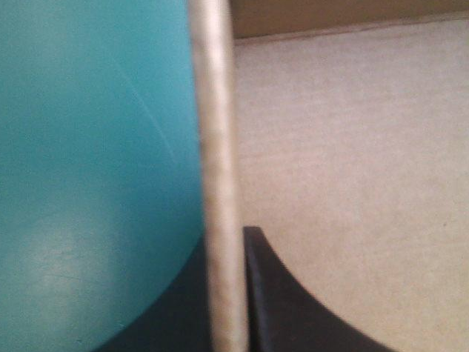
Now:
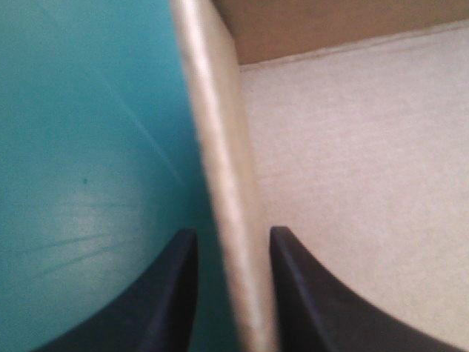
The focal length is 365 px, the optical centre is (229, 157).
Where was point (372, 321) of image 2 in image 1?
on the gripper
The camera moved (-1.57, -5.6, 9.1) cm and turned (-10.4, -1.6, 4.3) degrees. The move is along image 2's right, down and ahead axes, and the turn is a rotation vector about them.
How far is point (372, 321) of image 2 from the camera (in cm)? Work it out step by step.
Match in image 1: it moves with the camera, so can't triangulate
Estimated depth ~ 6.7 cm
